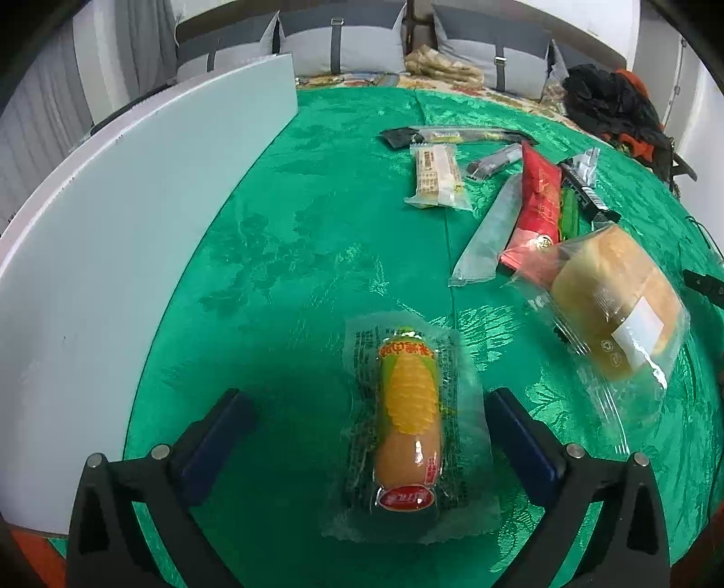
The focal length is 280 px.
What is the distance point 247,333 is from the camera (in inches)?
5.07

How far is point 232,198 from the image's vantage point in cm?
19.4

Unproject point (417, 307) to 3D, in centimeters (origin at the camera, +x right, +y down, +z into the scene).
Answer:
(2.6, -0.2, 13.6)

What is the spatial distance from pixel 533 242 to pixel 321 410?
0.475ft

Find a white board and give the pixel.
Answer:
(113,235)

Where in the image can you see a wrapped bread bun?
(616, 308)

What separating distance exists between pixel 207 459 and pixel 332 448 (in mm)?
49

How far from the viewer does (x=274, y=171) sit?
0.707 ft

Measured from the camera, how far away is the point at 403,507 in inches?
2.80

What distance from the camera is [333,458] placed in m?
0.098

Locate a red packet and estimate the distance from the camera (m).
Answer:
(539,204), 0.146 m

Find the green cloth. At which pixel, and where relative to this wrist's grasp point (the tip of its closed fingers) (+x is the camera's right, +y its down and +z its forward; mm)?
[294, 272], offset (-39, -56, 19)

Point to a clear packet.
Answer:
(491, 231)

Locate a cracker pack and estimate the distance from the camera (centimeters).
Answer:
(437, 174), 17.5 centimeters

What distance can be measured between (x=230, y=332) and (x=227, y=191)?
0.131 meters

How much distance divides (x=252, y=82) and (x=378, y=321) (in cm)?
24.2

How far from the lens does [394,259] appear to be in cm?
15.3

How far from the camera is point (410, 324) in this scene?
0.130 m

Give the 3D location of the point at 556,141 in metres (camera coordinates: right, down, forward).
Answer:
(0.304, -0.269, 0.303)

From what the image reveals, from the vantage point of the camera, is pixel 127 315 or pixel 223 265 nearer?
pixel 127 315

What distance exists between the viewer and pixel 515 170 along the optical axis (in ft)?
0.739

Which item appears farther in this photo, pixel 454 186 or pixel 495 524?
pixel 454 186

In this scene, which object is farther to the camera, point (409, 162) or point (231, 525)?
point (409, 162)
